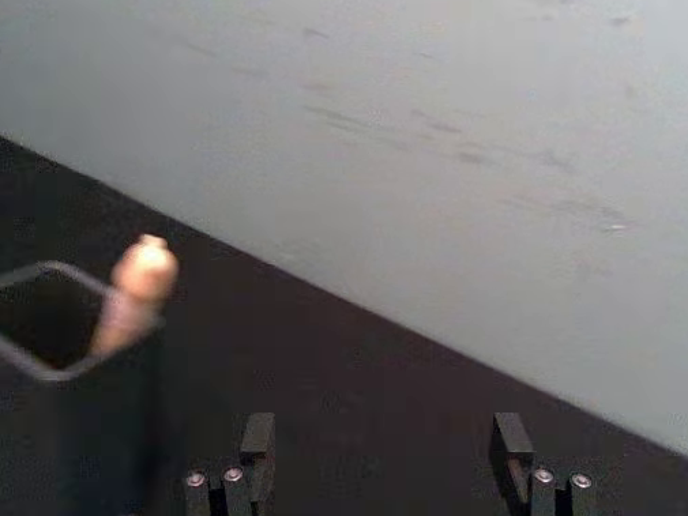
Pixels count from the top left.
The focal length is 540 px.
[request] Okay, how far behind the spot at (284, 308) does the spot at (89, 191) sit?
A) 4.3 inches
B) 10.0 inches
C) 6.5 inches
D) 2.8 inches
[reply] A
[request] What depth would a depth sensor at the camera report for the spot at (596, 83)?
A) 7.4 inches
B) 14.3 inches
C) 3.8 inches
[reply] B
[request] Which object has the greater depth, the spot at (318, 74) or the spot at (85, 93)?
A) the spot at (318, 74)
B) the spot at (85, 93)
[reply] B
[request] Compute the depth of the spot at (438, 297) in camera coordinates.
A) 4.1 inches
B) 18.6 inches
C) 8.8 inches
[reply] B
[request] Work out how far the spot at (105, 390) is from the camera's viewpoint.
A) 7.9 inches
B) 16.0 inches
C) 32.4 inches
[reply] A
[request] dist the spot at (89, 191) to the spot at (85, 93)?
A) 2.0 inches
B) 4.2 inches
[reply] B
